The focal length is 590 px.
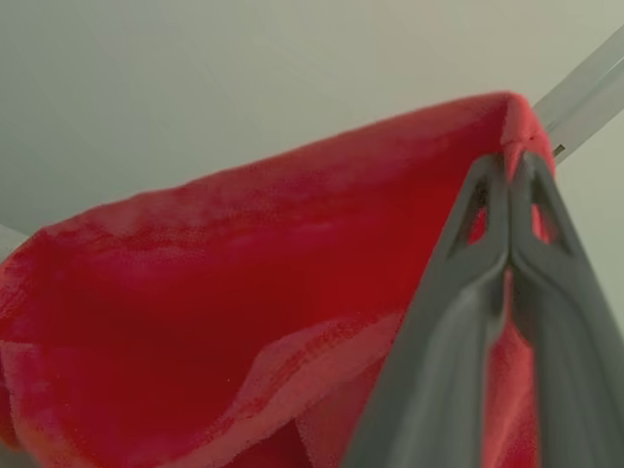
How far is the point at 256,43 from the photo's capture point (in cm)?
48.9

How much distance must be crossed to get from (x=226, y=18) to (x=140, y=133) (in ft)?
0.43

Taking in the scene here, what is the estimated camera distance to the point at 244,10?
18.62 inches

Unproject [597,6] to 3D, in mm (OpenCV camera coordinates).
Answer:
(236, -192, 434)

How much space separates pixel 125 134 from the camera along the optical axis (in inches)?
21.71

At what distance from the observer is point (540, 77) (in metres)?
0.48

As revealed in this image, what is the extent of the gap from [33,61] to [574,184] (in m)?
0.48

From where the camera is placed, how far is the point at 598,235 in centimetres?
58.1

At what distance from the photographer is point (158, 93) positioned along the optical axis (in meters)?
0.53

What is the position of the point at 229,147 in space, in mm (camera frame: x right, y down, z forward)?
(-71, -78, 552)

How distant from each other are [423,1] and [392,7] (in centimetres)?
2.6

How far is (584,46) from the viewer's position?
0.46 m

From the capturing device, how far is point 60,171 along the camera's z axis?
0.58 metres

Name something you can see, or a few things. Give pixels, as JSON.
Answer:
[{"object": "red-and-white garment", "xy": [206, 290]}]

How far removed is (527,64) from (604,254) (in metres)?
0.25
